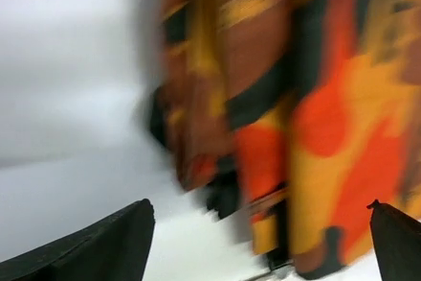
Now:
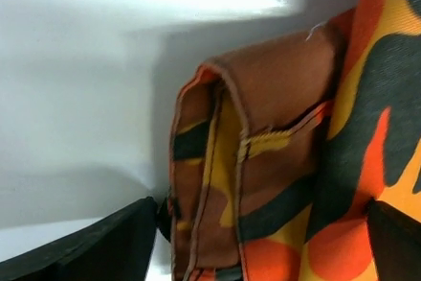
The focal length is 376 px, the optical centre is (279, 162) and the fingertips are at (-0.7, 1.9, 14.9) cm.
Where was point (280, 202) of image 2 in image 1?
[265, 79]
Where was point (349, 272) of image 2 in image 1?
[335, 145]
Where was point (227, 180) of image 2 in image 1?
[215, 62]
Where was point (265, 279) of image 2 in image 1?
[259, 167]
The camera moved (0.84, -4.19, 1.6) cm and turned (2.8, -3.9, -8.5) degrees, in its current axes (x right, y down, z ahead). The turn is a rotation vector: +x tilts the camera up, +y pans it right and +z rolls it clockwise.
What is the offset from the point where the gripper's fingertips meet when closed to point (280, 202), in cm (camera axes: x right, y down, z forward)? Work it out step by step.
In image 1: (265, 79)
Lens distortion: small
Without the rotation = (265, 79) rotated by (-2.8, 3.9, 8.5) degrees = (301, 99)
Parallax in y = 99 − 202 = -103 px
Pixels from centre = 99 − 162 = -63 px
Depth = (focal length × move down − pixels from centre × move ahead) / parallax = (376 × (-4.19) − (-63) × 1.6) / (-103) = (-1575.44 − (-100.8)) / (-103) = -1474.64 / (-103) = 14.3 cm
Right of the camera = (x − centre x) × depth / focal length = (280 − 279) × 14.3 / 376 = 0.0 cm
Down from the camera = (y − centre y) × depth / focal length = (202 − 162) × 14.3 / 376 = 1.5 cm
From the fingertips = (right, down, depth) − fingertips = (0.0, 1.5, 14.3) − (-0.7, 1.9, 14.9) = (0.7, -0.4, -0.6) cm
Would closing now pinch that exact spot? yes
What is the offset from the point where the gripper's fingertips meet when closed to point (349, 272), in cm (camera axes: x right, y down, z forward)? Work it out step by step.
In image 1: (335, 145)
Lens distortion: small
Without the rotation = (335, 145) rotated by (-2.8, 3.9, 8.5) degrees = (362, 174)
Parallax in y = 174 − 272 = -98 px
Pixels from centre = 174 − 162 = 12 px
Depth = (focal length × move down − pixels from centre × move ahead) / parallax = (376 × (-4.19) − 12 × 1.6) / (-98) = (-1575.44 − 19.2) / (-98) = -1594.64 / (-98) = 16.3 cm
Right of the camera = (x − centre x) × depth / focal length = (349 − 279) × 16.3 / 376 = 3.0 cm
Down from the camera = (y − centre y) × depth / focal length = (272 − 162) × 16.3 / 376 = 4.8 cm
From the fingertips = (right, down, depth) − fingertips = (3.0, 4.8, 16.3) − (-0.7, 1.9, 14.9) = (3.7, 2.9, 1.4) cm
Would closing now pinch that exact spot? no
